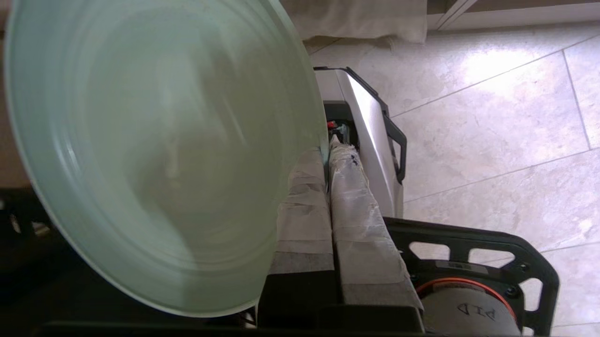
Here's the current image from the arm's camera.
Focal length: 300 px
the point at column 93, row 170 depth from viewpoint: 18.8 cm
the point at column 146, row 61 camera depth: 17.1 cm
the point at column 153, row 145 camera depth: 19.0 cm
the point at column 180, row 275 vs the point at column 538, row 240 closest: the point at column 180, row 275
